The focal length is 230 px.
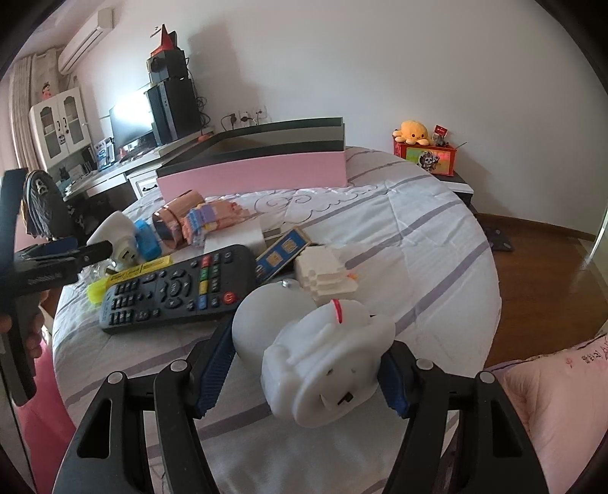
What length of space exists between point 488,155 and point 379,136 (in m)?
0.77

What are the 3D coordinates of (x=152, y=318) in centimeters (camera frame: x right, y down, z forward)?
(-9.3, 3.7, 12.5)

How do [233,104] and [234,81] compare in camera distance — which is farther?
[233,104]

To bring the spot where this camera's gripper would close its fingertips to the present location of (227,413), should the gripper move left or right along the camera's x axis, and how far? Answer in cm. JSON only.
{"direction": "left", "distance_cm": 3.6}

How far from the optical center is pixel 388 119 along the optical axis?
42.60 inches

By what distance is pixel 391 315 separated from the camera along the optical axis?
12.5cm

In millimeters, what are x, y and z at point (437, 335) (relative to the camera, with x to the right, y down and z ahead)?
(78, 42, 110)

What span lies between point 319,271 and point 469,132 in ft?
5.05

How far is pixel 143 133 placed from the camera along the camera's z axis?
3.866ft

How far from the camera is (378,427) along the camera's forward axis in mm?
81

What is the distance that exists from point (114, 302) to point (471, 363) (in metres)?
0.24

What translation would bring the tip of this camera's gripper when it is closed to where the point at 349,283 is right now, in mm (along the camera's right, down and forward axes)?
(27, -23, 1)

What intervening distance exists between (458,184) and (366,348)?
1.23 m

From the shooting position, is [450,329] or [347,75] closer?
[450,329]

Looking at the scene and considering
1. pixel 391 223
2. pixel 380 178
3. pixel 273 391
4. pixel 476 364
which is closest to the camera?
pixel 273 391

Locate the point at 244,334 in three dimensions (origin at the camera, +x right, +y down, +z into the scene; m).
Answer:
(-0.023, 0.031, 0.093)

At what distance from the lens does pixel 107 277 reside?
6.86 inches

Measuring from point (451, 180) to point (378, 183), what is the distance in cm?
103.6

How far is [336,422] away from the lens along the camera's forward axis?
86 millimetres

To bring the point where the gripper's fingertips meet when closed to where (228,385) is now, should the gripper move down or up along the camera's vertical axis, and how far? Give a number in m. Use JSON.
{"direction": "down", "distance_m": 0.027}

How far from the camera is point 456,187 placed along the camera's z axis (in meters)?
0.92

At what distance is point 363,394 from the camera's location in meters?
0.08

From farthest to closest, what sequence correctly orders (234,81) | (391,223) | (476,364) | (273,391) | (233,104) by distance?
(233,104)
(234,81)
(391,223)
(476,364)
(273,391)

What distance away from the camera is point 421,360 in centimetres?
7.3

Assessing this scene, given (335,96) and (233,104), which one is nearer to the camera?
(335,96)

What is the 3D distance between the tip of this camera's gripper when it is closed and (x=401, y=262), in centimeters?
8.6

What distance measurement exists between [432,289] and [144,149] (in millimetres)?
1680
